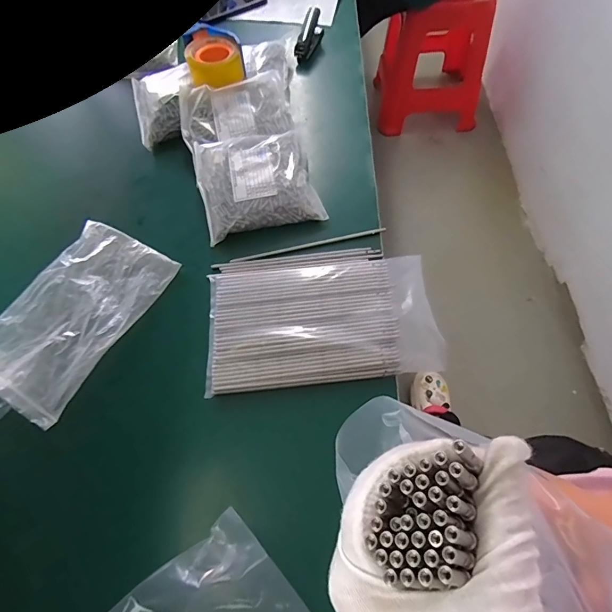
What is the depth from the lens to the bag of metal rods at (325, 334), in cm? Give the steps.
Edges: (206, 370), (445, 342)
Actual size parallel to the image plane ~ 34.8 cm
Size in the image = sqrt((445 - 206)**2 + (370 - 342)**2) = 241 px
Focal length ~ 400 px
Distance = focal length * actual size / size in the image = 400 * 34.8 / 241 = 57.8 cm
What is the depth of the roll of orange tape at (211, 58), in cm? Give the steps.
Edges: (184, 58), (243, 58)
Actual size parallel to the image plane ~ 10.9 cm
Size in the image = 243 - 184 = 59 px
Distance = focal length * actual size / size in the image = 400 * 10.9 / 59 = 73.9 cm
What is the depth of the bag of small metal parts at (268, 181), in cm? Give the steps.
Edges: (200, 194), (308, 169)
Actual size parallel to the image plane ~ 18.7 cm
Size in the image = sqrt((308 - 200)**2 + (194 - 169)**2) = 111 px
Distance = focal length * actual size / size in the image = 400 * 18.7 / 111 = 67.4 cm
